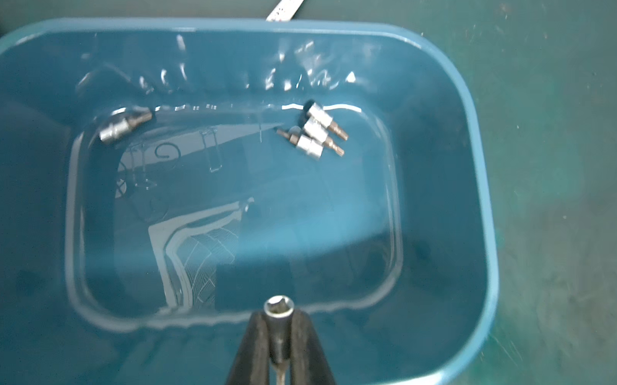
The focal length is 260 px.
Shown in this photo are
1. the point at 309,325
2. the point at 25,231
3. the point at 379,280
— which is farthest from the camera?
the point at 379,280

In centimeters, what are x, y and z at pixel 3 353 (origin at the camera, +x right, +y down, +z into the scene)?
(-13.3, 6.6, 10.1)

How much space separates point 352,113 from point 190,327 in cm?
16.8

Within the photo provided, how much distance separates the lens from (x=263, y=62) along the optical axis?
0.139 meters

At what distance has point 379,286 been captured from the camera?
180 millimetres

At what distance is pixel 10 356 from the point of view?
0.336ft

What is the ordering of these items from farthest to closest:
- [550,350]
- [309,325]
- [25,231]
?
[550,350] → [25,231] → [309,325]

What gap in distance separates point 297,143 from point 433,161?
0.265 ft

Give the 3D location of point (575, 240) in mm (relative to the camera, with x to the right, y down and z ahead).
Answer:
(199, 33, 218)

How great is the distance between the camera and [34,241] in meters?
0.124

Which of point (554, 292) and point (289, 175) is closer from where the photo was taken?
point (289, 175)

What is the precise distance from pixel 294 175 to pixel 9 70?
150 mm

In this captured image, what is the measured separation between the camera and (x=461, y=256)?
14.1cm

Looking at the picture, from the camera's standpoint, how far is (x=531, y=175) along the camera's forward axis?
0.214 m

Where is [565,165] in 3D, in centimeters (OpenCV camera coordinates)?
(19.7, -2.0, 22.1)

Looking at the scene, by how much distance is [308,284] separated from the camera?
17.2 centimetres

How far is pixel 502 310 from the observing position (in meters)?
0.202

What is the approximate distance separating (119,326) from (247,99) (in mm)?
153

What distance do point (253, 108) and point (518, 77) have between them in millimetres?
212

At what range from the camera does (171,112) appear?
0.518 feet

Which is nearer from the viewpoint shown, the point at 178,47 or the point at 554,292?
the point at 178,47

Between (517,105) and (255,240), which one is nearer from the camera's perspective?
(255,240)

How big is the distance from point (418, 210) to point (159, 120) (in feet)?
0.573
